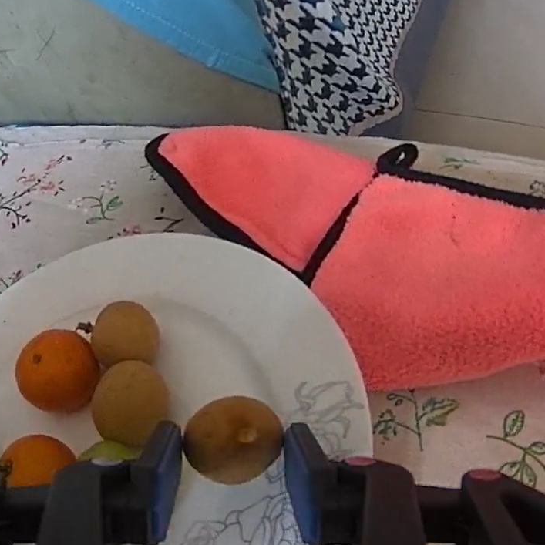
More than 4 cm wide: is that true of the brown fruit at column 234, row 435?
no
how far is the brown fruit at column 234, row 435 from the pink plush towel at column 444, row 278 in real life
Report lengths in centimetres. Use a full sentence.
The real-world distance between the pink plush towel at column 444, row 278 and the brown fruit at column 234, row 435 is approximately 9.0 cm.
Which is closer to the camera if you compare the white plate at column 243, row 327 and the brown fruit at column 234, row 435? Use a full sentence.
When the white plate at column 243, row 327 and the brown fruit at column 234, row 435 are compared by distance to the camera, the closer is the brown fruit.
